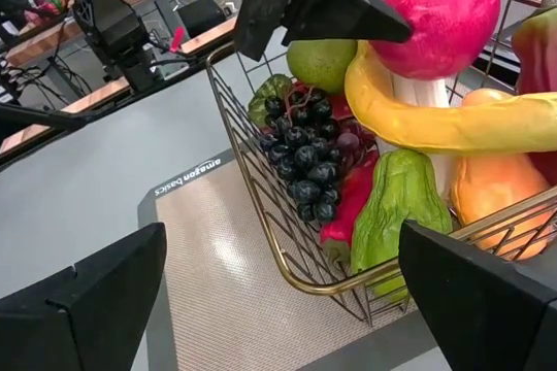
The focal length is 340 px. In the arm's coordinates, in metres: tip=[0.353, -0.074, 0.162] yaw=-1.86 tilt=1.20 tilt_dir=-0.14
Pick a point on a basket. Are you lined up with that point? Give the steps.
Basket: pixel (301, 248)
Spot straight below the gripper: (319, 299)
Error right in the picture ≈ -0.026 m
Error up in the picture ≈ 0.103 m
Picture right, in the arm's axes = (cos(yaw), sin(yaw)) = (cos(-1.86), sin(-1.86)) = (-0.285, -0.958)
Picture up, in the arm's axes = (-sin(yaw), cos(yaw)) = (0.958, -0.285)
Move = error right × picture right + error up × picture up = -0.026 × (-0.285, -0.958) + 0.103 × (0.958, -0.285) = (0.106, -0.004) m
New position = tip + move = (0.353, -0.074) + (0.106, -0.004) = (0.459, -0.078) m
Distance to move = √(0.106² + (-0.004)²) = 0.106 m
Lined up (within 0.02 m)? 0.106 ≥ 0.02, so no
